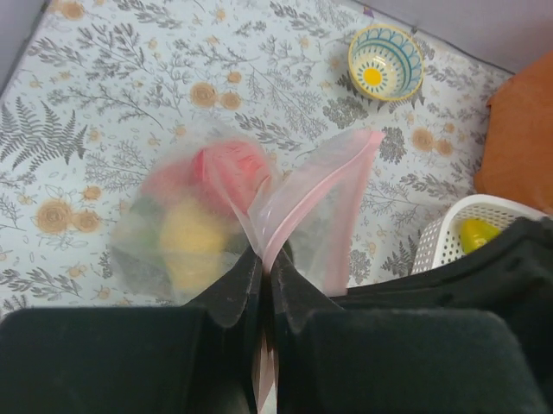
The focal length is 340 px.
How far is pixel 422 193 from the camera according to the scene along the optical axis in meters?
0.541

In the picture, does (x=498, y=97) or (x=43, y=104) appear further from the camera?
(x=498, y=97)

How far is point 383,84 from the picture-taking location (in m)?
0.544

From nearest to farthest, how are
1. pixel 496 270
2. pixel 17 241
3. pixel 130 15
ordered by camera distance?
1. pixel 496 270
2. pixel 17 241
3. pixel 130 15

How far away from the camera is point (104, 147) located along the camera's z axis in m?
0.467

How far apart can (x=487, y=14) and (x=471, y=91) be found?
0.388ft

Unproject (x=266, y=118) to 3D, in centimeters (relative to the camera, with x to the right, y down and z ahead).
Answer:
(-0.5, -13.9, 51.3)

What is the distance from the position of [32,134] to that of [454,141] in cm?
64.2

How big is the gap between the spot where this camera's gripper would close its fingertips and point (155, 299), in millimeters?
346

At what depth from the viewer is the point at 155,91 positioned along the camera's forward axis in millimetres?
490

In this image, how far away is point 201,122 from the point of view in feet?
1.625

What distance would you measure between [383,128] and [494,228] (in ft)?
0.738

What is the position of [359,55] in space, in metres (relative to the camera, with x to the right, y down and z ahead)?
(0.144, -0.247, 0.537)

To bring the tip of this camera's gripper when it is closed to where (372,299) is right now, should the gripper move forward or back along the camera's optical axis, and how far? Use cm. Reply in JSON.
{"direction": "forward", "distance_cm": 2.4}

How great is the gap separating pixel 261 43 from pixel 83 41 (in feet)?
0.856

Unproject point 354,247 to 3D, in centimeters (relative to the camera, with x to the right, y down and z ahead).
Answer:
(12.8, 5.5, 50.9)

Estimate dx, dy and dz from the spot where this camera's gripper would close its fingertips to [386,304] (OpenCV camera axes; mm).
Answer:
(59, 28, 17)

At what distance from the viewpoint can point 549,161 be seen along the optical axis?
425 millimetres

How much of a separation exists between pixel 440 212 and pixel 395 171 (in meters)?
0.099

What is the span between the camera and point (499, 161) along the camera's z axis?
1.673 ft

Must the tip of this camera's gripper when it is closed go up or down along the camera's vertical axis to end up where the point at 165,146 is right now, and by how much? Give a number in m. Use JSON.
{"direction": "up", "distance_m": 0.109}

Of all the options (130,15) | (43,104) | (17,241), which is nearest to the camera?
(17,241)

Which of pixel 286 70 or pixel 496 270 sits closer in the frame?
pixel 496 270

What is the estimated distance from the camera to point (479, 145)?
0.573m

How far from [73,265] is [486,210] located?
0.576 meters

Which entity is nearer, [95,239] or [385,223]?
[95,239]

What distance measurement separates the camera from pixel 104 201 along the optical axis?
457mm
